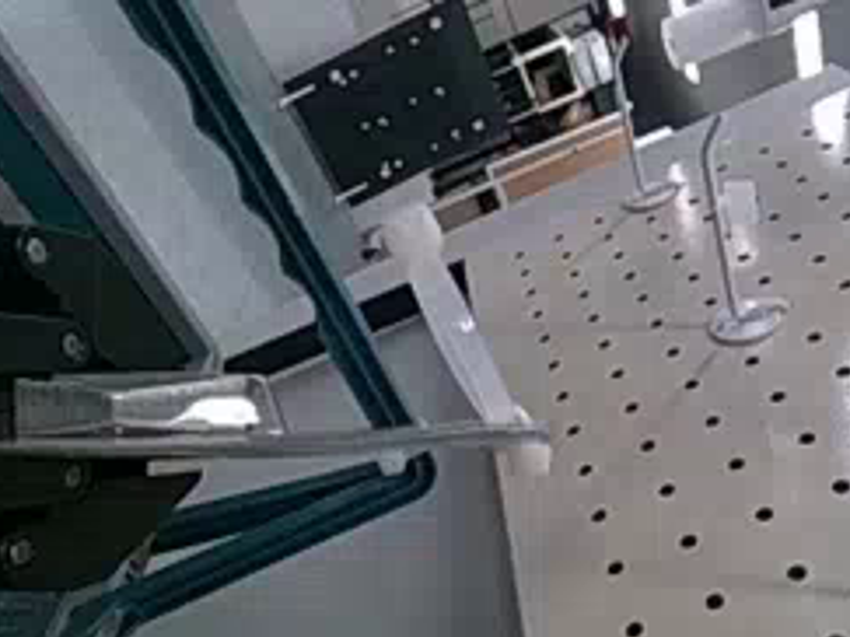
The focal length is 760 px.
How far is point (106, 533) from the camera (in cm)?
11.9
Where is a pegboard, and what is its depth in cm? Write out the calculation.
Position in the image: (400, 110)
Edge pixels: (319, 146), (485, 63)
Apparent size = √((485 − 319)² + (146 − 63)²) = 186 px
Actual size ≈ 113.0 cm
Depth = focal length × actual size ÷ apparent size = 760 × 113.0 ÷ 186 = 461.7 cm
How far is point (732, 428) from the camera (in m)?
0.315
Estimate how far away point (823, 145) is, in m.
0.470
